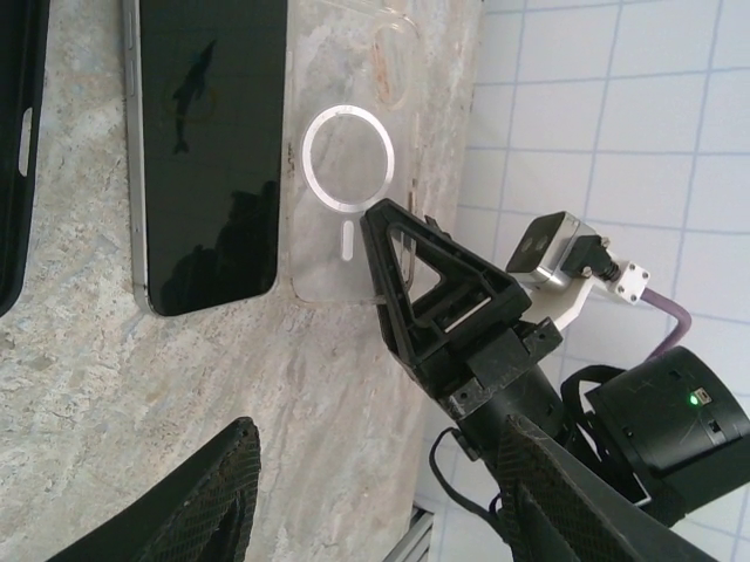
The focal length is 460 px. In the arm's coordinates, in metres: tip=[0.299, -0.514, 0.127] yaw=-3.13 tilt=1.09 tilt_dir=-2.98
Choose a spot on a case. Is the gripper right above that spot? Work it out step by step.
Case: at (358, 59)
Going straight down, the gripper lands at: (61, 329)
Offset right in the image ≈ 0.188 m
Offset up in the image ≈ 0.096 m
Image right, in the arm's axes = (cos(yaw), sin(yaw)) = (cos(-3.13), sin(-3.13)) = (-1.000, -0.012)
Image up, in the arm's axes = (-sin(yaw), cos(yaw)) = (0.012, -1.000)
Move = offset right · image right + offset up · image up = 0.188 · (-1.000, -0.012) + 0.096 · (0.012, -1.000) = (-0.187, -0.098) m
Target = tip + move = (0.299, -0.514) + (-0.187, -0.098) = (0.112, -0.612) m
Distance to move = √((-0.187)² + (-0.098)²) = 0.211 m
Lined up (within 0.02 m)? 0.211 ≥ 0.02, so no
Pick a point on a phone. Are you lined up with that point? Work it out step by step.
Phone: at (204, 59)
Going straight down, the gripper lands at: (61, 329)
Offset right in the image ≈ 0.064 m
Offset up in the image ≈ 0.084 m
Image right, in the arm's axes = (cos(yaw), sin(yaw)) = (cos(-3.13), sin(-3.13)) = (-1.000, -0.012)
Image up, in the arm's axes = (-sin(yaw), cos(yaw)) = (0.012, -1.000)
Move = offset right · image right + offset up · image up = 0.064 · (-1.000, -0.012) + 0.084 · (0.012, -1.000) = (-0.063, -0.085) m
Target = tip + move = (0.299, -0.514) + (-0.063, -0.085) = (0.236, -0.599) m
Distance to move = √((-0.063)² + (-0.085)²) = 0.106 m
Lined up (within 0.02 m)? 0.106 ≥ 0.02, so no
